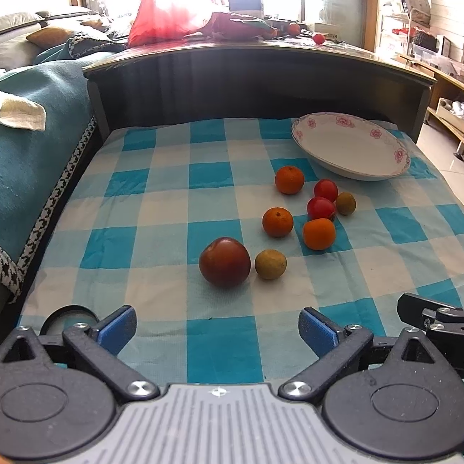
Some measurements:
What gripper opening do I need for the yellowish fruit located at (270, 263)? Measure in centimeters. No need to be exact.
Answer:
Approx. 3 centimeters
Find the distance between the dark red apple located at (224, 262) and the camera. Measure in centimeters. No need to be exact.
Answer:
Approx. 21 centimeters
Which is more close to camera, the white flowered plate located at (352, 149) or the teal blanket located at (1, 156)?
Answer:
The teal blanket
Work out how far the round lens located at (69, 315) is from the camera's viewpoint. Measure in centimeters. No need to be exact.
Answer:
Approx. 20 centimeters
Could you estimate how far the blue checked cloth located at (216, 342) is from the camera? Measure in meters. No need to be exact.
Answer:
Approx. 0.20 meters
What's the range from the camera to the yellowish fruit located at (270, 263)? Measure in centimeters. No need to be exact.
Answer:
Approx. 22 centimeters
